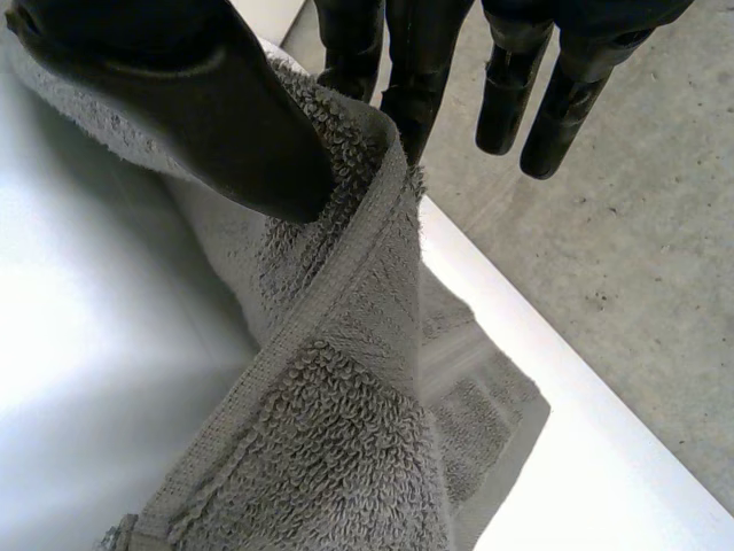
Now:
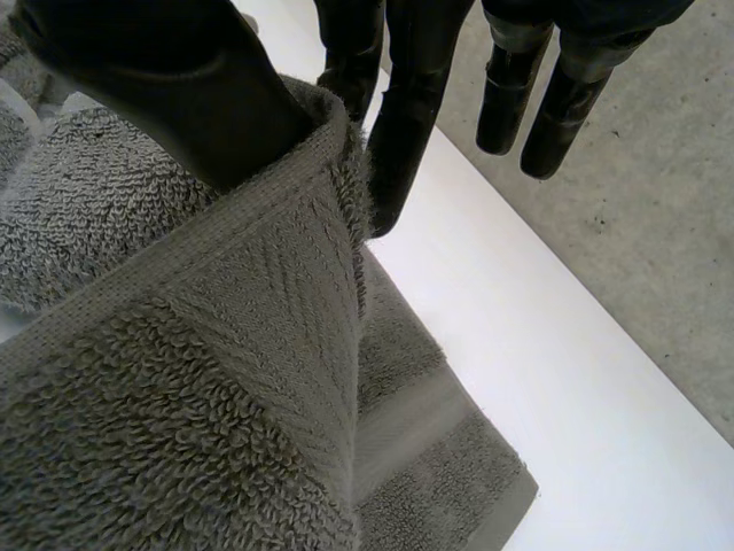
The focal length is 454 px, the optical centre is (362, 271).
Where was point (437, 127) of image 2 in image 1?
[430, 199]
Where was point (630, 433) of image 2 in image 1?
[662, 534]
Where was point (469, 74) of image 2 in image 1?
[463, 148]
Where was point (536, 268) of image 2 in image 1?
[540, 344]
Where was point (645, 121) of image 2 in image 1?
[642, 199]
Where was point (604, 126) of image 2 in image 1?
[601, 203]
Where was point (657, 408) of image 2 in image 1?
[682, 503]
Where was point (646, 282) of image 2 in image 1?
[653, 362]
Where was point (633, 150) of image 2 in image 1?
[632, 227]
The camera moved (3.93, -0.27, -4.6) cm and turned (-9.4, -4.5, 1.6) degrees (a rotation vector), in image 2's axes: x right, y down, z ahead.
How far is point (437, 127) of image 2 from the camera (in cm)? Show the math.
Same point in image 1: (430, 199)
Lens distortion: small
Without the rotation = (430, 199) rotated by (9.4, 4.5, -1.6) degrees = (467, 116)
Parallax in x = 467 - 437 = 30 px
Pixels from centre = 467 - 362 = 105 px
Depth = (focal length × move right - pixels from centre × move ahead) / parallax = (454 × 3.93 - 105 × (-4.6)) / 30 = (1784.22 - (-483)) / 30 = 2267.22 / 30 = 75.6 cm
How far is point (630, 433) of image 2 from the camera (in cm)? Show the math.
Same point in image 1: (662, 534)
Lens distortion: small
Without the rotation = (662, 534) rotated by (9.4, 4.5, -1.6) degrees = (696, 445)
Parallax in x = 696 - 630 = 66 px
Pixels from centre = 696 - 362 = 334 px
Depth = (focal length × move right - pixels from centre × move ahead) / parallax = (454 × 3.93 - 334 × (-4.6)) / 66 = (1784.22 - (-1536.4)) / 66 = 3320.62 / 66 = 50.3 cm
